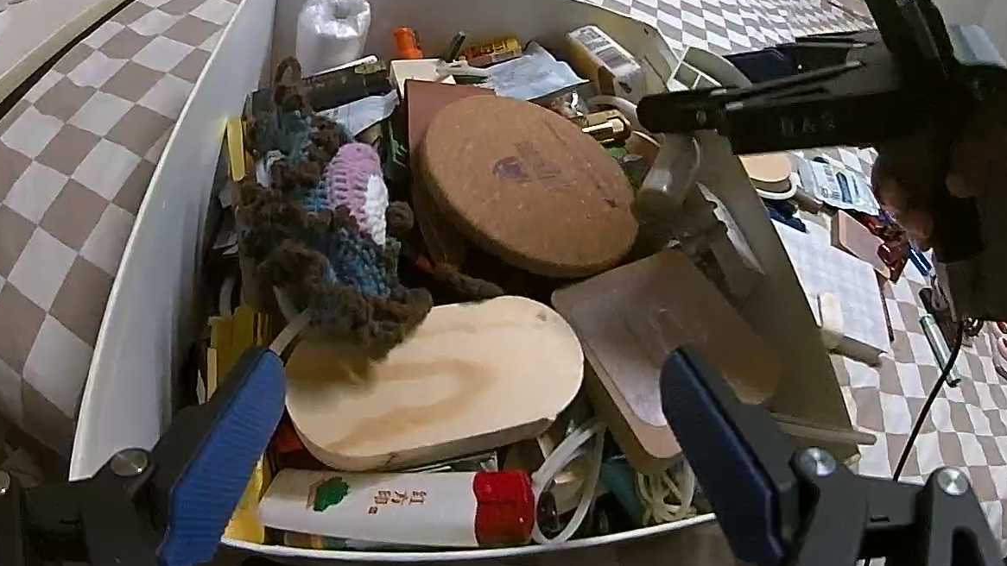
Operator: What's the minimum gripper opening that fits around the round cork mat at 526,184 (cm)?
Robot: 9.4
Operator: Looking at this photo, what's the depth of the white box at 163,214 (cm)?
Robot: 15.5
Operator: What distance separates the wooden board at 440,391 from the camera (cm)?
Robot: 14.3
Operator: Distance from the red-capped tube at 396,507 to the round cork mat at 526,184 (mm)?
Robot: 128
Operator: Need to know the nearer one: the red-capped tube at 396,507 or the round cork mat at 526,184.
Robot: red-capped tube
